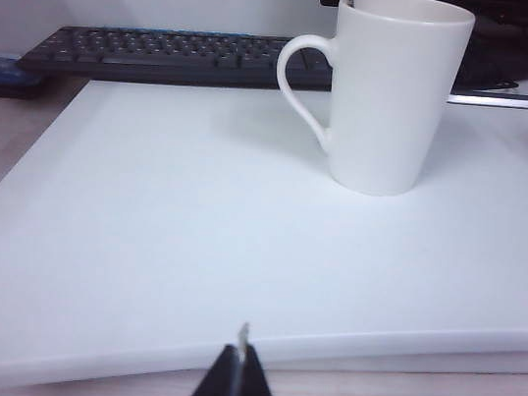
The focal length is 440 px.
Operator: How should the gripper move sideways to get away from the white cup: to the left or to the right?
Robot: left
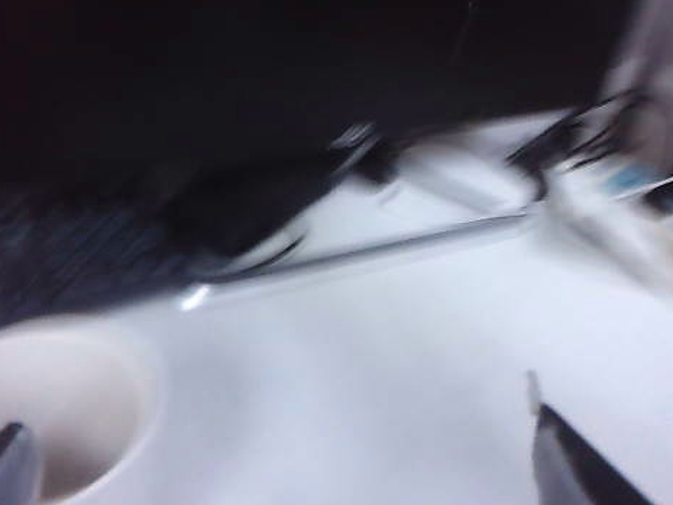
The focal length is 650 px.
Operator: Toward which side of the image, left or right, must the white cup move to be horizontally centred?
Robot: right
